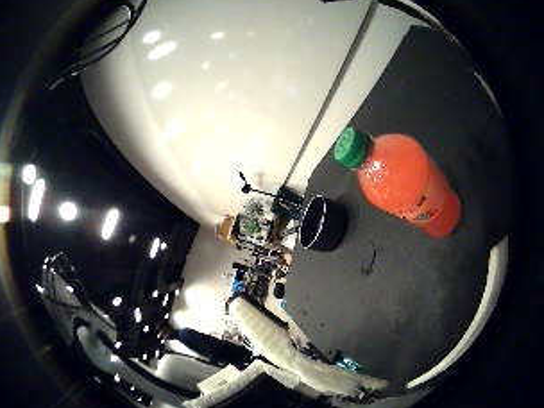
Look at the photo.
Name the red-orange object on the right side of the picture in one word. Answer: bottle
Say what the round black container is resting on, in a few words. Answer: a dark grey surface
How far away from the viewer does the green cap at (351, 147) sit? Answer: 9 cm
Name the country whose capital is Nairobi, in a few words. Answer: Kenya
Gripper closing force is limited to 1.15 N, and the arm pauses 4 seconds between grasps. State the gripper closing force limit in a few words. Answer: 1.15 N
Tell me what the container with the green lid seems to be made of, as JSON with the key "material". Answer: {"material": "plastic"}
